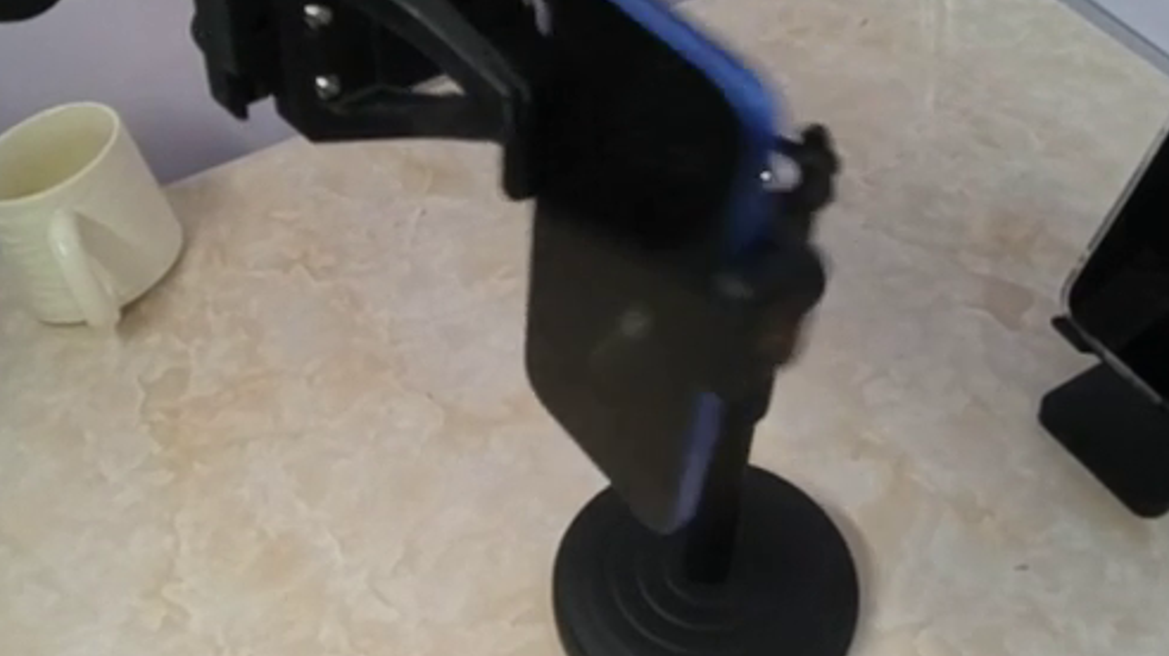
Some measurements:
Q1. Looking at the white cup at (70, 200), how wide is it? I need it in inches. Answer in a sentence.
A1. That'd be about 3.7 inches.

Q2. How far is the white cup at (70, 200) located from the stand at (709, 628)? I need it in inches. Tell me briefly.
A2. Close to 15.1 inches.

Q3. When you look at this picture and think about how far things are from the camera, which would you say is nearer, the white cup at (70, 200) or the dark phone at (654, 127)? Answer in a sentence.
A3. I'd say the dark phone.

